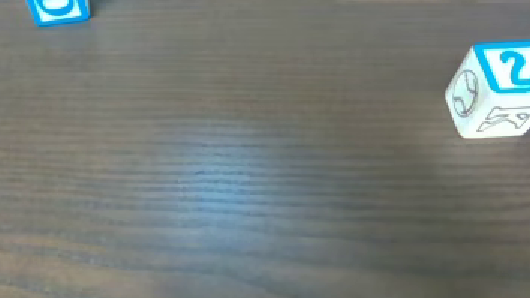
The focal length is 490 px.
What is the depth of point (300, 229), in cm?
20.5
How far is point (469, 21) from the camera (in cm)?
26.0
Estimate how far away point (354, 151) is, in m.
0.223
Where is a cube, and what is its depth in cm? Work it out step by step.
Position in the image: (503, 90)
Opposite edges: (500, 44), (506, 135)
Size in pixels = sqrt((506 - 500)^2 + (135 - 44)^2) = 91 px
True size: about 4.0 cm
Depth = focal length * true size / size in pixels = 490 * 4.0 / 91 = 21.5 cm
